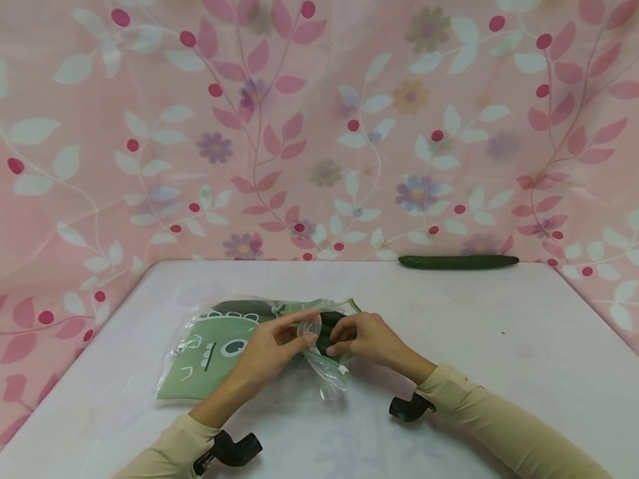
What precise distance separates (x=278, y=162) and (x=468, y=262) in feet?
1.76

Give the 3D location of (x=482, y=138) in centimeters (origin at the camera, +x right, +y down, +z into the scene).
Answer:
(33.0, -22.7, 61.0)

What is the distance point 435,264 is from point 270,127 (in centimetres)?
51.8

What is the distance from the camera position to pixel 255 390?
0.40m

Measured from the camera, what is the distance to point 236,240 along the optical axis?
2.536ft

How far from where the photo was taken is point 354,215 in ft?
2.38

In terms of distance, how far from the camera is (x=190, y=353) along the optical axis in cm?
52.3

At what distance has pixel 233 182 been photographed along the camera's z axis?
0.68 meters

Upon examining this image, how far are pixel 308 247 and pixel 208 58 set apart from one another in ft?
1.53

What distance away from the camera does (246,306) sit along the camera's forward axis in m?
0.61

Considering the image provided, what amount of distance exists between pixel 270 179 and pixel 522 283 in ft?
2.03

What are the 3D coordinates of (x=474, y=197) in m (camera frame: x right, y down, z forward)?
(0.351, -0.107, 0.684)

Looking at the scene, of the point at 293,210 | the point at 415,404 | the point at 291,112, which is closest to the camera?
the point at 415,404

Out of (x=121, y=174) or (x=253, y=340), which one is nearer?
(x=253, y=340)

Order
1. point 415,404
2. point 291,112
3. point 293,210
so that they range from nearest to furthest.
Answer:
point 415,404 → point 291,112 → point 293,210

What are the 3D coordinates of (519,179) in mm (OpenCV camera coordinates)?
(442, -147, 661)

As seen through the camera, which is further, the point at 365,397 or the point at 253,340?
the point at 365,397

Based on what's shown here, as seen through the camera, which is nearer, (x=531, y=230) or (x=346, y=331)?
(x=346, y=331)

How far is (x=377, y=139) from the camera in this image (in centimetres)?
62.7

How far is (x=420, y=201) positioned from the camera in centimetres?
69.6

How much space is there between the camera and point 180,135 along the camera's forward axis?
2.056 ft

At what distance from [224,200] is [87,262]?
0.27 meters

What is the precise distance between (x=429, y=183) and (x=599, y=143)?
324mm
